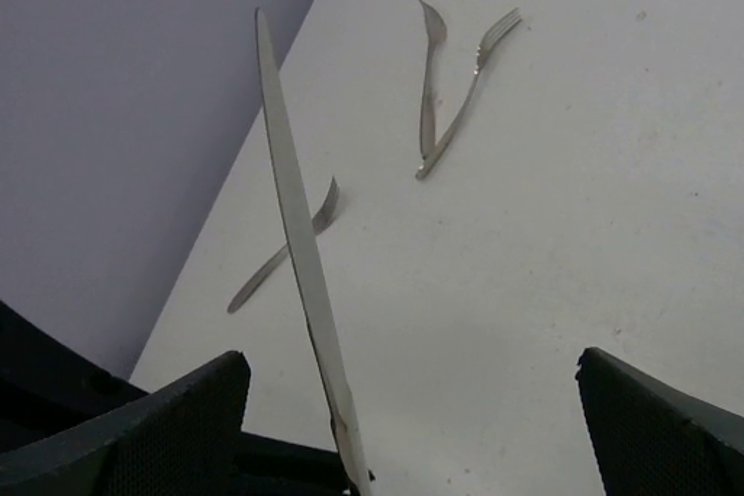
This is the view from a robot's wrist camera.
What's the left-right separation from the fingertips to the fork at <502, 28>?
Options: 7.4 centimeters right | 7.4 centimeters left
7.4 centimeters right
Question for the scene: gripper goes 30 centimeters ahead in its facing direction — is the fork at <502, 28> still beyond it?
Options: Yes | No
Yes
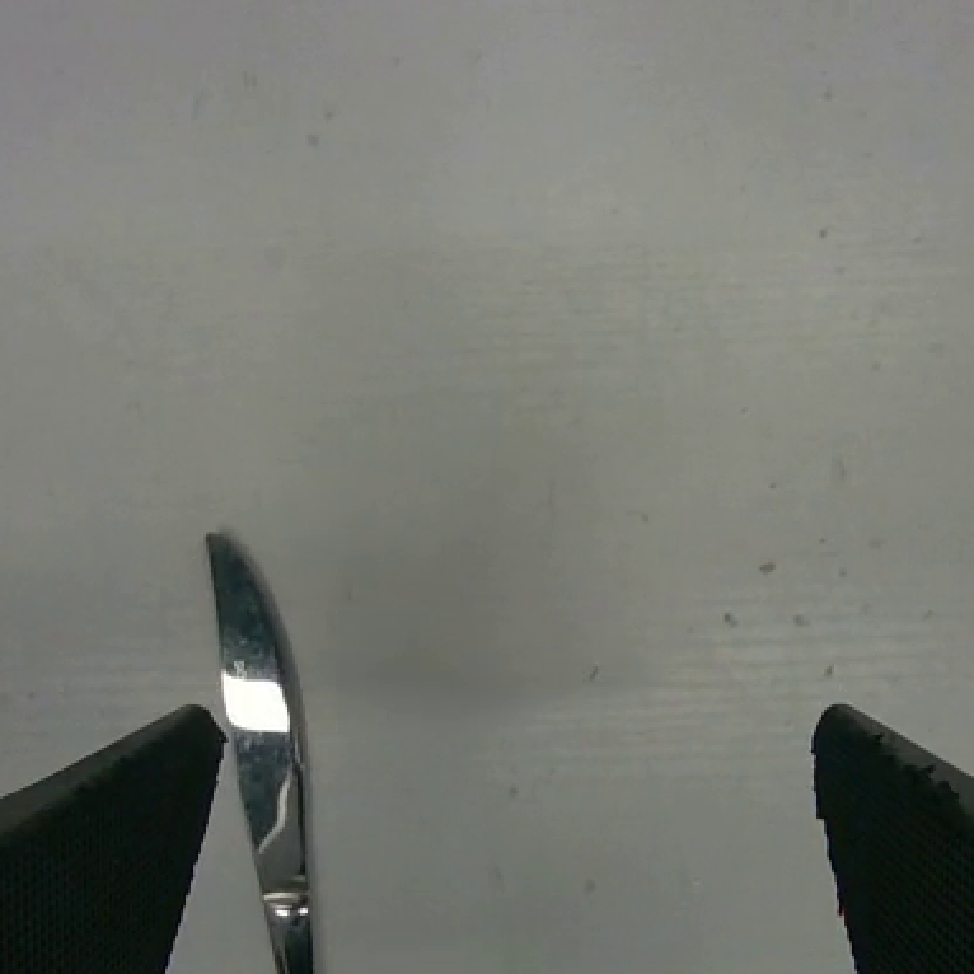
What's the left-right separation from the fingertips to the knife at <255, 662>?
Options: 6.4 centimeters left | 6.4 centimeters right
6.4 centimeters left
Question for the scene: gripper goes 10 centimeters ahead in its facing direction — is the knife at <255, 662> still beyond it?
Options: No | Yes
No
